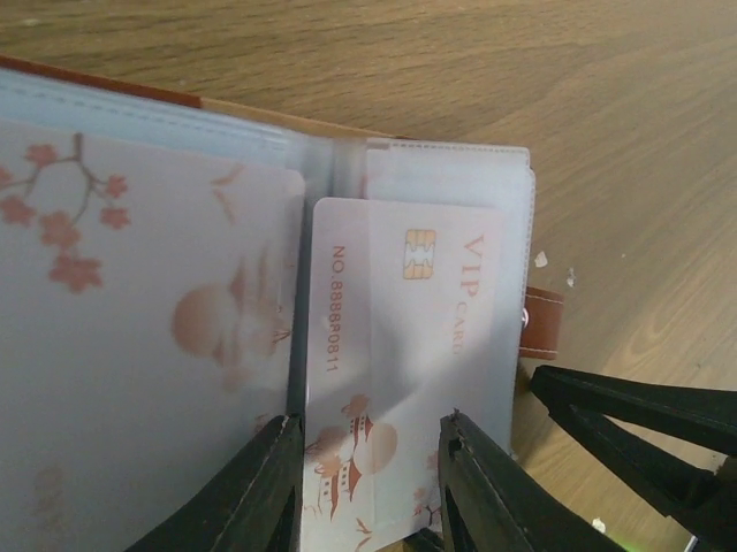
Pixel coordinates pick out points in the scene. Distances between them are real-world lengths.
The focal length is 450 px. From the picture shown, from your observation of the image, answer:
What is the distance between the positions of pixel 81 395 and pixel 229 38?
6.8 cm

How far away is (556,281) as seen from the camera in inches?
6.45

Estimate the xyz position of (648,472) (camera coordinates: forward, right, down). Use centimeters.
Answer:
(14.7, 9.3, 6.3)

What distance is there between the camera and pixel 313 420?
94 mm

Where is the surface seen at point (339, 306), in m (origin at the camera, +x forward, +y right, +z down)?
(0.093, -0.006, 0.005)

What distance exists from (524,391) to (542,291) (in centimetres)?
3.9

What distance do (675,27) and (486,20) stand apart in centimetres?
12.7

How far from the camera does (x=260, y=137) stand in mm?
86

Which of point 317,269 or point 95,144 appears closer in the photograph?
point 95,144

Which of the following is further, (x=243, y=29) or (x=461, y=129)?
(x=461, y=129)

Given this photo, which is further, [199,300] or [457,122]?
[457,122]

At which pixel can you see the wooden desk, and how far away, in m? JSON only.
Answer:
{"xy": [518, 69], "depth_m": 0.135}

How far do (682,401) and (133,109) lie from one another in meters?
0.152

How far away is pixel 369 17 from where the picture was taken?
102 mm

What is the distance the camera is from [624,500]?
0.232 m

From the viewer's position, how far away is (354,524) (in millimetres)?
105

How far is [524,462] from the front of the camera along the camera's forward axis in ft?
0.551

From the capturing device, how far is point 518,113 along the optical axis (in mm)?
138
